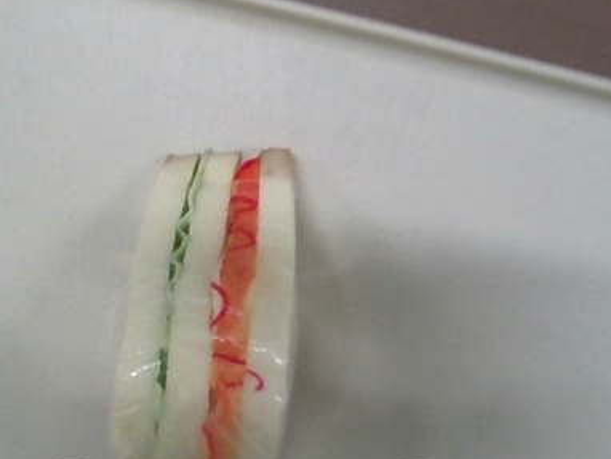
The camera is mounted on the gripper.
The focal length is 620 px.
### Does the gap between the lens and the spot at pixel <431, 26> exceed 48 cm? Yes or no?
No

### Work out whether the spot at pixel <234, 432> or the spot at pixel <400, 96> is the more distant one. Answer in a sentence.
The farther one is the spot at pixel <400, 96>.

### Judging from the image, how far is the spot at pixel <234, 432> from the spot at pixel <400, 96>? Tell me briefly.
Roughly 13.1 cm.

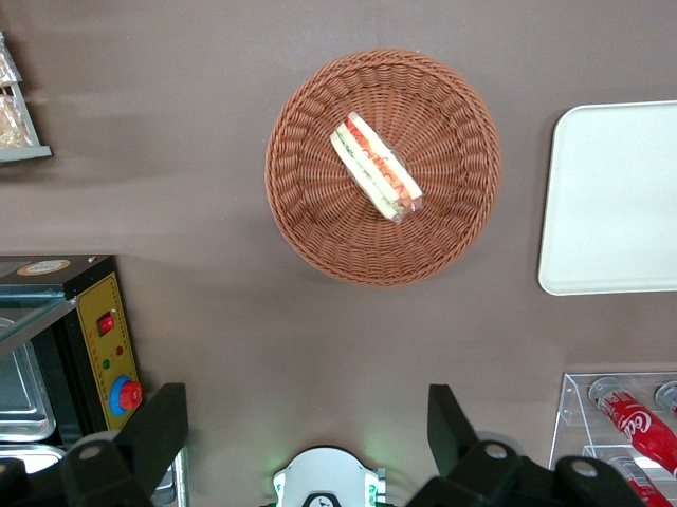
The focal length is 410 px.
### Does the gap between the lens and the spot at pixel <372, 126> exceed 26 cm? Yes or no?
Yes

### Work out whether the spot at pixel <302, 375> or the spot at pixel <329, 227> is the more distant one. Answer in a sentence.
The farther one is the spot at pixel <302, 375>.

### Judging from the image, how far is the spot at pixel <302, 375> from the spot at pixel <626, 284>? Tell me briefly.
Roughly 51.7 cm.

